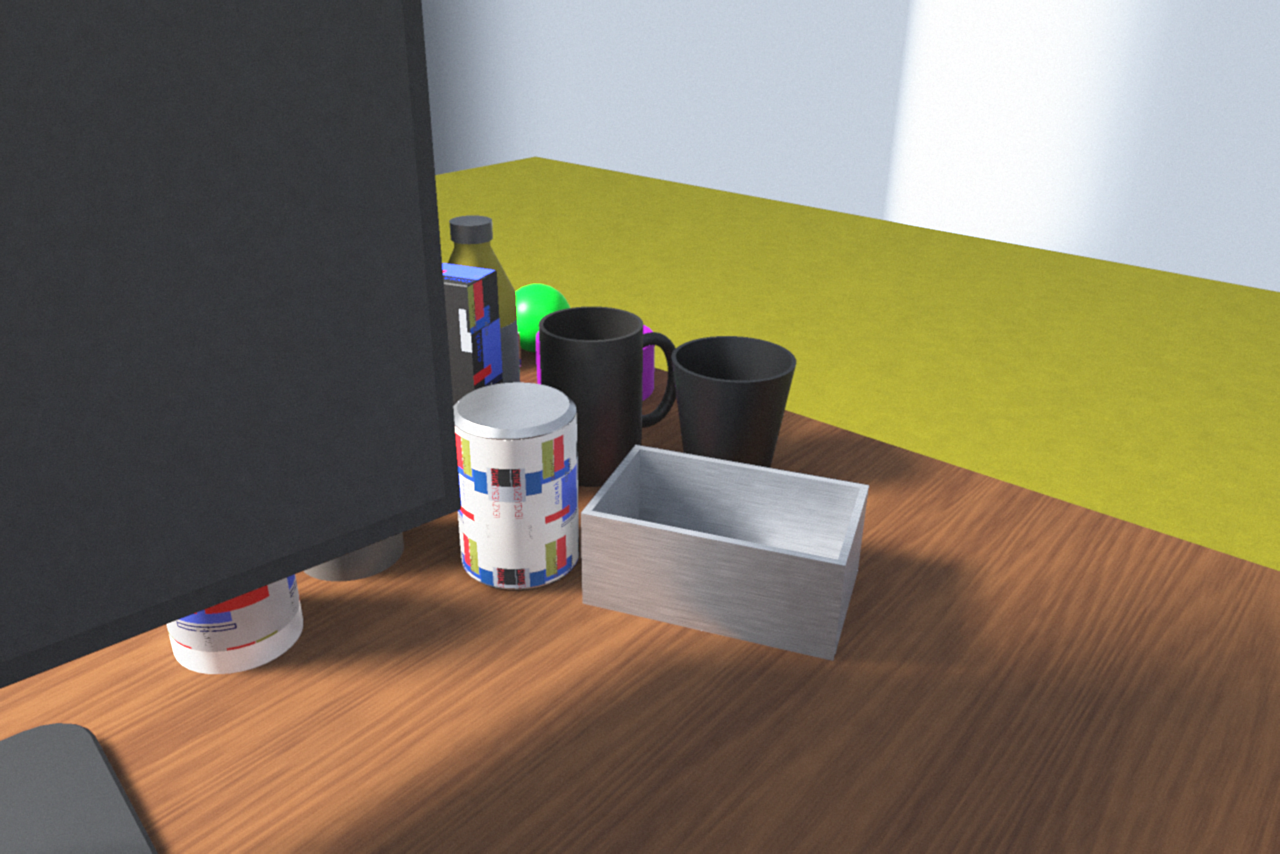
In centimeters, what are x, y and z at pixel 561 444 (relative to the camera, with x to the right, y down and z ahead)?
(-4.5, 1.0, 55.9)

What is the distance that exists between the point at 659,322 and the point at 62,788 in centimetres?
339.2

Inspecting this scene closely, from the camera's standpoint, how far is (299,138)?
1.221 ft

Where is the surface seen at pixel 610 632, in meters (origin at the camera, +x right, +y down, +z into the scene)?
(-0.017, 0.118, 0.556)

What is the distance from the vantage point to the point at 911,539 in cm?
64.9

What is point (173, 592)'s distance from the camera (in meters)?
0.400

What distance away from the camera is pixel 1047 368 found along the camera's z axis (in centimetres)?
338.6

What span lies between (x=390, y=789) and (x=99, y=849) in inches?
4.70

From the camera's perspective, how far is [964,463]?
273.8 centimetres

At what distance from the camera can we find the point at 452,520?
26.12 inches

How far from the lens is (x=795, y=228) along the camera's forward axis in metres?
5.101

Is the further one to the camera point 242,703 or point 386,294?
point 242,703

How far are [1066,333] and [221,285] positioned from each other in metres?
3.801

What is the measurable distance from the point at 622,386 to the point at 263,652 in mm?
290

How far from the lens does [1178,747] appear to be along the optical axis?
1.574ft

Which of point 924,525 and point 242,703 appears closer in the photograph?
point 242,703

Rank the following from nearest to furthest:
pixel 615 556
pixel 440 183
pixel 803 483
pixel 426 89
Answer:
pixel 426 89
pixel 615 556
pixel 803 483
pixel 440 183
